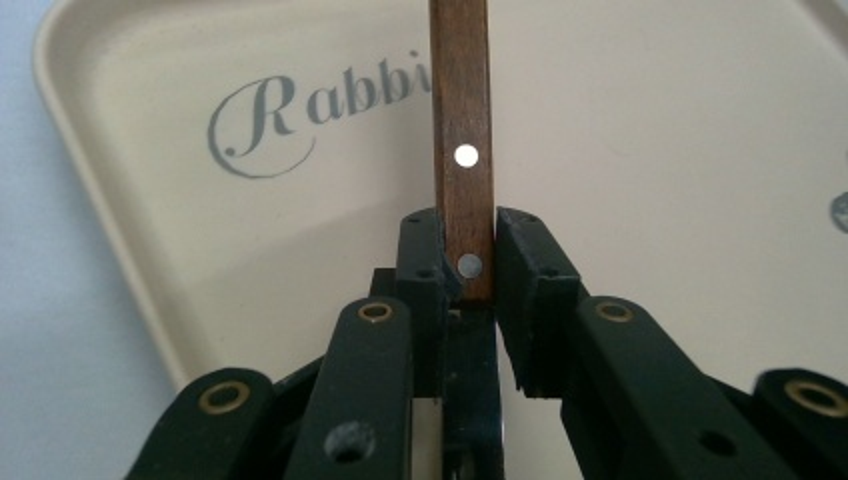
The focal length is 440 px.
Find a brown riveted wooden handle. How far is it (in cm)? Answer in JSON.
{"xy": [467, 185], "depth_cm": 10.2}
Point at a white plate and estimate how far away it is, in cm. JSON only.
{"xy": [673, 101], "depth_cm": 19.0}
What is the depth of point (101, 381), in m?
0.094
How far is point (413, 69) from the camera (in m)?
0.150
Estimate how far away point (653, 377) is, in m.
0.058
